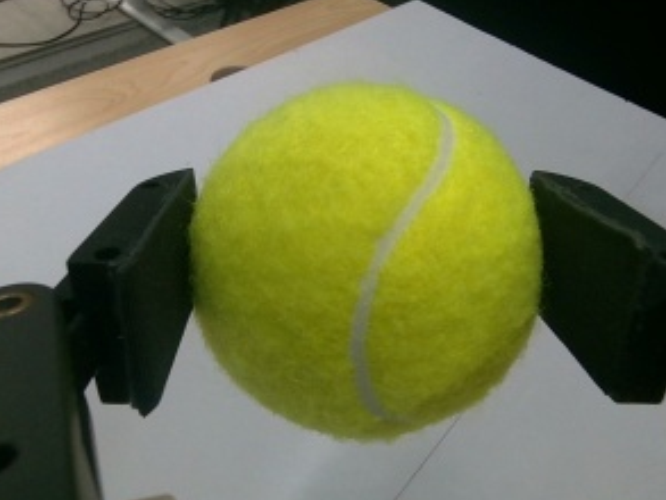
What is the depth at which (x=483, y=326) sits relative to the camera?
84mm

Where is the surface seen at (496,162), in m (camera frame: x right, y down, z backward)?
(0.030, -0.016, -0.089)

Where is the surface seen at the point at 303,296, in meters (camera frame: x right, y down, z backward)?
(-0.005, 0.008, -0.081)

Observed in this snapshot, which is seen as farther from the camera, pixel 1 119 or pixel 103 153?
pixel 1 119

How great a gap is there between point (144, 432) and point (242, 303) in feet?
0.52

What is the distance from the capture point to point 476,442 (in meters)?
0.23

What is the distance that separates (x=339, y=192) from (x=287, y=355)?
2.9 centimetres

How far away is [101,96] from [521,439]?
1.303ft

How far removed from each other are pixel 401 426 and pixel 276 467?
0.462ft

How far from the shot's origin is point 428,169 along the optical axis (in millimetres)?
81

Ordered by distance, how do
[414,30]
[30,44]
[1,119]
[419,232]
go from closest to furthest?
[419,232] < [1,119] < [414,30] < [30,44]

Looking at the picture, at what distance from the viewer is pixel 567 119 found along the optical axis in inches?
17.06

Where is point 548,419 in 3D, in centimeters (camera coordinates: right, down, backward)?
(10.7, 8.4, -24.4)

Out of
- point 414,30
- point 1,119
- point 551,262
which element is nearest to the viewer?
point 551,262

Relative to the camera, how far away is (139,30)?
5.918 ft

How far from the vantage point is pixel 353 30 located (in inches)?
19.44

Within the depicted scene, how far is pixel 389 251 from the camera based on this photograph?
3.05 inches

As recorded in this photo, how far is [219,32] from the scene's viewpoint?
499 mm

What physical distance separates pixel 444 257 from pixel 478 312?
12 millimetres

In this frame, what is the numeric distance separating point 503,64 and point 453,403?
1.547 ft

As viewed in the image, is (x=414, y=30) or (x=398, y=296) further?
(x=414, y=30)

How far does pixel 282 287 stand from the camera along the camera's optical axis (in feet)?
0.27

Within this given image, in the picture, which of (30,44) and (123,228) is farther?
(30,44)
